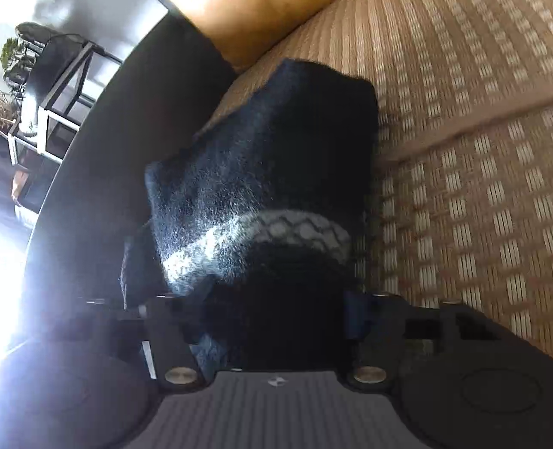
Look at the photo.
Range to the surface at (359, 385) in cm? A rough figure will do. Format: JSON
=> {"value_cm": 6}
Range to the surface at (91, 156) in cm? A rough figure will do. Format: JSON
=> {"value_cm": 52}
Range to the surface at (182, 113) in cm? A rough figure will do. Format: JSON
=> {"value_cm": 60}
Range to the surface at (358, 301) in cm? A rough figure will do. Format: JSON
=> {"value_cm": 9}
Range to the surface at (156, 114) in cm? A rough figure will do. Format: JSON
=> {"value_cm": 58}
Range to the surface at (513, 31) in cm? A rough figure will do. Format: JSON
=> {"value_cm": 12}
